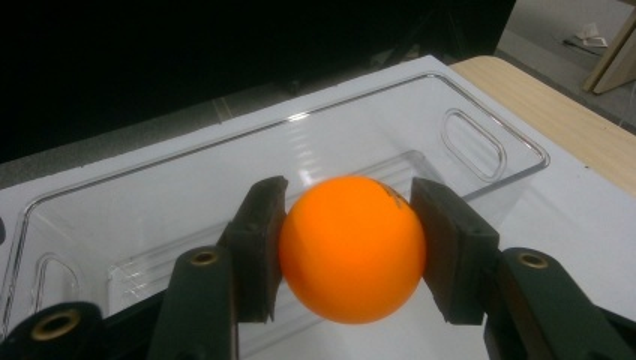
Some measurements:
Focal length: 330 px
more distant of pixel 443,275 / pixel 302,105 ... Pixel 302,105.
3D distance between pixel 488,270 and pixel 615,95 ... 73.0 inches.
pixel 615,95 or pixel 488,270 nearer camera ... Pixel 488,270.
camera range to pixel 498,300 ... 2.5 inches.
